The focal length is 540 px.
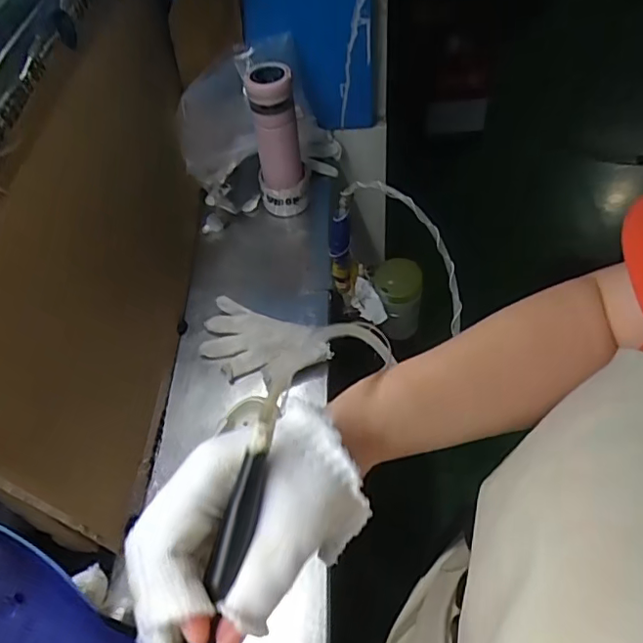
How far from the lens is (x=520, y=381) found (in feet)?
1.003

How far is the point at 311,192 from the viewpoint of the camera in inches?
38.05

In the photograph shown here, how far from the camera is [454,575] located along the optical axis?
13.61 inches

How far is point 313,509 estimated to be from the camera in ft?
0.802

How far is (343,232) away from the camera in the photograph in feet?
2.399

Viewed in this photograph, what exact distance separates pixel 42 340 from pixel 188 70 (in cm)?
47.3

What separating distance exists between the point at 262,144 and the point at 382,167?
15.97 inches

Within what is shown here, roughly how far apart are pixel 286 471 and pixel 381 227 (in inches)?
39.68

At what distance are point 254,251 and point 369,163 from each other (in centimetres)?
39.6

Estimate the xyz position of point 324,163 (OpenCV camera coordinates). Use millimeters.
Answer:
(6, -290, 1002)

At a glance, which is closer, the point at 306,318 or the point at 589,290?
the point at 589,290

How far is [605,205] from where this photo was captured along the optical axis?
223.5 cm

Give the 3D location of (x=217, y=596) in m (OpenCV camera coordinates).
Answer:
(-0.045, 0.119, 0.236)

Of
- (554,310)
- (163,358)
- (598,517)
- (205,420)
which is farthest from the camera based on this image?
(163,358)

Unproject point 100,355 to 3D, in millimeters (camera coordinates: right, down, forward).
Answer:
(-348, 53, 856)

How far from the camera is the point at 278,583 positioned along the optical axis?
235mm

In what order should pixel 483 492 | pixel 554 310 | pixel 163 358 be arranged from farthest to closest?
1. pixel 163 358
2. pixel 554 310
3. pixel 483 492

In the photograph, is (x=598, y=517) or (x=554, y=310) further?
(x=554, y=310)

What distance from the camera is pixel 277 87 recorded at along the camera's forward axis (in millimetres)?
770

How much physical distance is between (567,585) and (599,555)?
0.018m

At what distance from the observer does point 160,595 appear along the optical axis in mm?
226

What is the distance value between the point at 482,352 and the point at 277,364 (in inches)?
17.48

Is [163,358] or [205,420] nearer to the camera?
[205,420]
